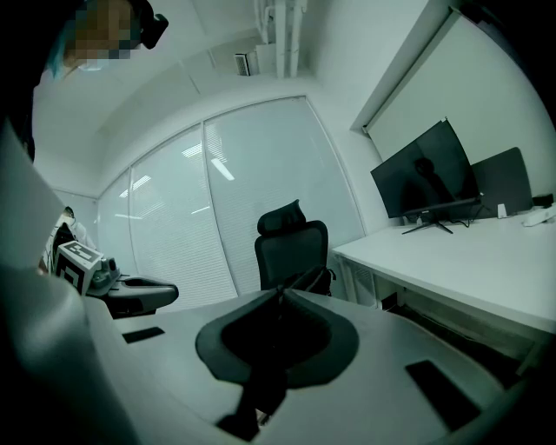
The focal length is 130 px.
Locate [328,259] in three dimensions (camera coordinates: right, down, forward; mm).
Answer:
(406, 295, 1019)

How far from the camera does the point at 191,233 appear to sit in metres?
1.05

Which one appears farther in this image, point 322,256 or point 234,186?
point 234,186

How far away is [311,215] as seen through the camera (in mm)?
1071

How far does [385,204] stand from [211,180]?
146.2 cm

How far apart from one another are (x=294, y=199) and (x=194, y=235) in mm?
942

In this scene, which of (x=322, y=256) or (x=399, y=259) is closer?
(x=399, y=259)

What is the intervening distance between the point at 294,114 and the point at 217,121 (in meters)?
0.84

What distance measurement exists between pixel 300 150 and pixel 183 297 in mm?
1794

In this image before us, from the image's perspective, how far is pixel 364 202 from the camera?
1049mm

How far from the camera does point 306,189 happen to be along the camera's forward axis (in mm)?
1090

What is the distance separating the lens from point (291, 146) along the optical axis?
112.4cm

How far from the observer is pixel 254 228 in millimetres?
1060

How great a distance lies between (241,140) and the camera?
112.9 cm

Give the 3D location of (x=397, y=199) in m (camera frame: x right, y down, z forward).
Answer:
(0.782, -0.159, 0.688)

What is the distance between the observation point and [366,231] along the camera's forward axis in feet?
3.39
